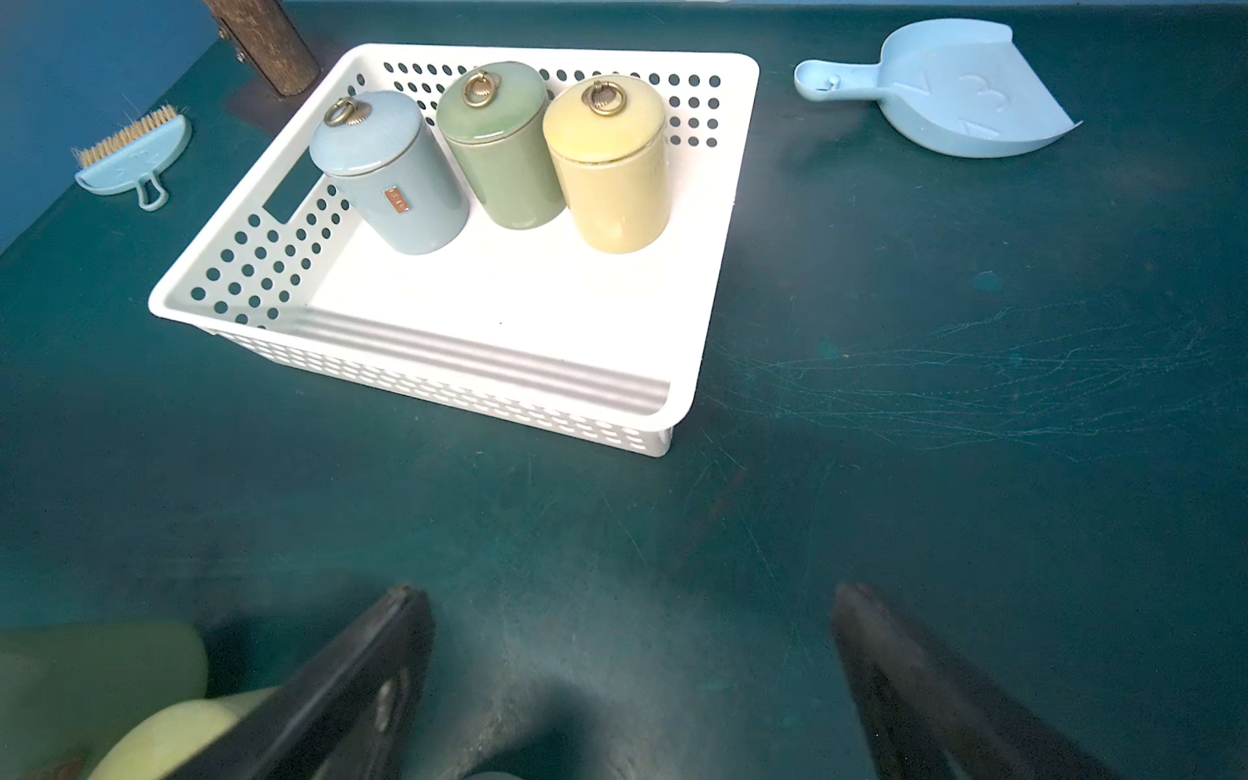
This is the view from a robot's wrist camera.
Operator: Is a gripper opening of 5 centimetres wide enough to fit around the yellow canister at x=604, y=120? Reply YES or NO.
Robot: NO.
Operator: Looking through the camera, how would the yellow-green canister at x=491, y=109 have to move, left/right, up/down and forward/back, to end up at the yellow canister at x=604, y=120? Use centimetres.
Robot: 7.9 centimetres to the right / 1.9 centimetres down / 2.3 centimetres back.
